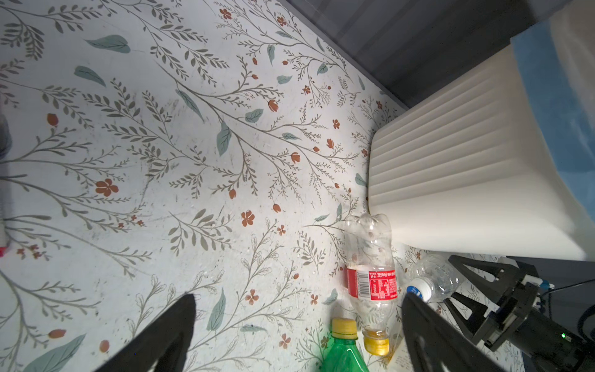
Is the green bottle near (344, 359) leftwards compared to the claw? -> No
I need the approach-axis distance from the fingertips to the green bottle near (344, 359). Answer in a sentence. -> In the gripper's forward direction, the gap from the tips to the green bottle near (344, 359) measures 0.069 meters.
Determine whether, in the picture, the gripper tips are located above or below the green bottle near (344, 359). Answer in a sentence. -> In the picture, the gripper tips are above the green bottle near (344, 359).
